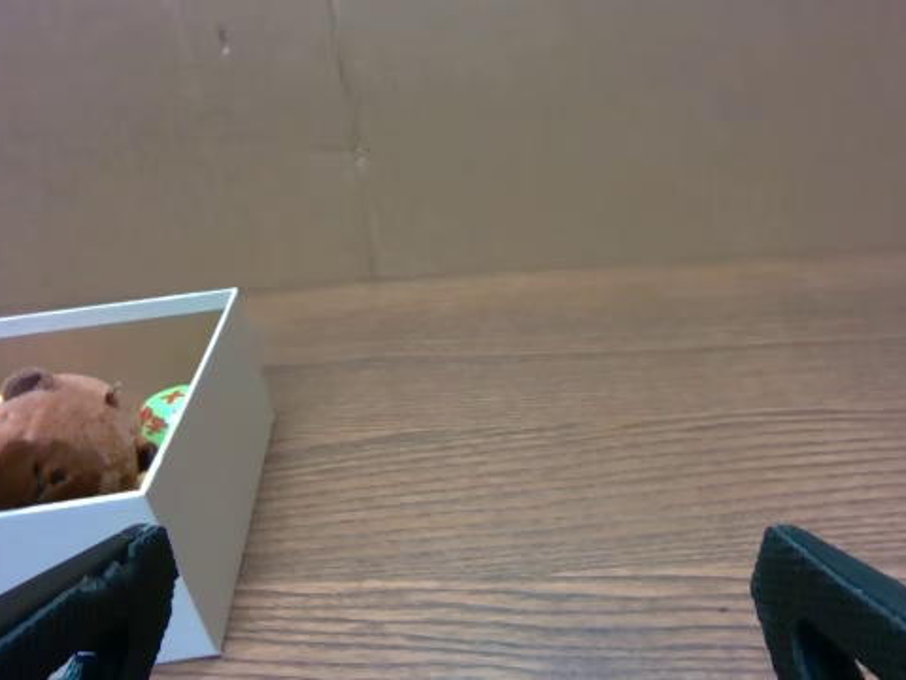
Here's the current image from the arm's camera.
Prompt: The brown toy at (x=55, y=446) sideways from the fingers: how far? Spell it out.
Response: Left: sixteen centimetres

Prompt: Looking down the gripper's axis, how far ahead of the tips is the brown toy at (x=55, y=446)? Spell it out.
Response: Thirteen centimetres

